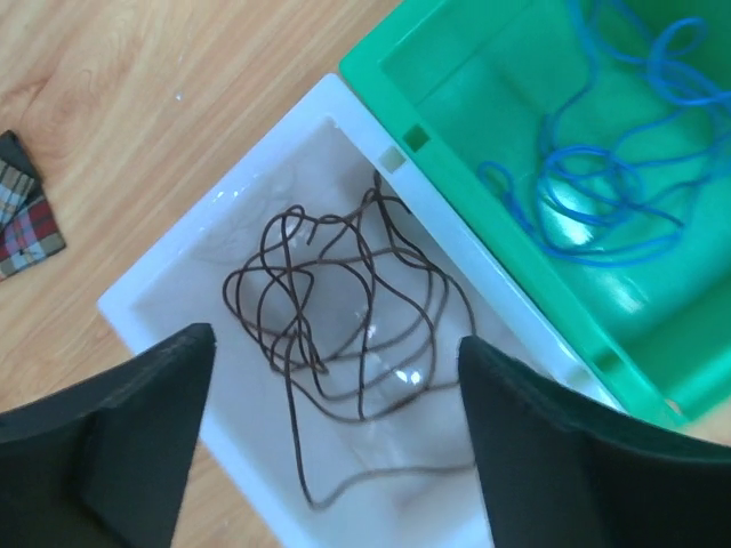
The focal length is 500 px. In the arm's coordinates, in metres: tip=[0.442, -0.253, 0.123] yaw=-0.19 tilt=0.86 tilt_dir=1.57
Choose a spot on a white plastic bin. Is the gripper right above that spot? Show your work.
White plastic bin: at (313, 160)
Going straight down, the gripper lands at: (378, 313)
Offset right in the picture: about -0.018 m
Offset up in the picture: about 0.062 m
Picture right, in the arm's axes = (cos(yaw), sin(yaw)) = (cos(-0.19), sin(-0.19)) = (0.982, -0.189)
Picture up, in the arm's axes = (-sin(yaw), cos(yaw)) = (0.189, 0.982)
Move = offset right * picture right + offset up * picture up = -0.018 * (0.982, -0.189) + 0.062 * (0.189, 0.982) = (-0.006, 0.064) m
New position = tip + move = (0.442, -0.253) + (-0.006, 0.064) = (0.436, -0.189) m
Length of the move = sqrt((-0.006)^2 + 0.064^2) = 0.064 m
Lined up (within 0.02 m)? 0.064 >= 0.02, so no
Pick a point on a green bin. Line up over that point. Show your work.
Green bin: at (680, 324)
Going straight down, the gripper lands at: (378, 313)
Offset right in the picture: about 0.126 m
Offset up in the picture: about 0.000 m
Picture right, in the arm's axes = (cos(yaw), sin(yaw)) = (cos(-0.19), sin(-0.19)) = (0.982, -0.189)
Picture up, in the arm's axes = (-sin(yaw), cos(yaw)) = (0.189, 0.982)
Move = offset right * picture right + offset up * picture up = 0.126 * (0.982, -0.189) + 0.000 * (0.189, 0.982) = (0.124, -0.024) m
New position = tip + move = (0.442, -0.253) + (0.124, -0.024) = (0.566, -0.277) m
Length of the move = sqrt(0.124^2 + (-0.024)^2) = 0.126 m
Already lined up (within 0.02 m)? 0.126 >= 0.02, so no
